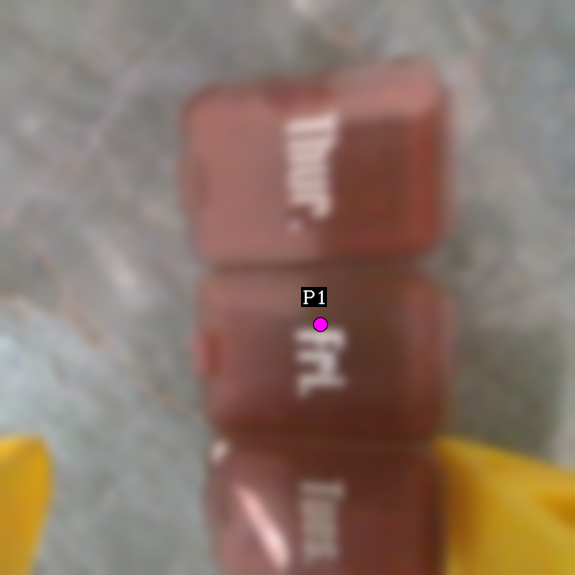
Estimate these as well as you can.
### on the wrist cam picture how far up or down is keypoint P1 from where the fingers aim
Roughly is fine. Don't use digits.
four centimetres up

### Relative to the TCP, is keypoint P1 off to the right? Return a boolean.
true

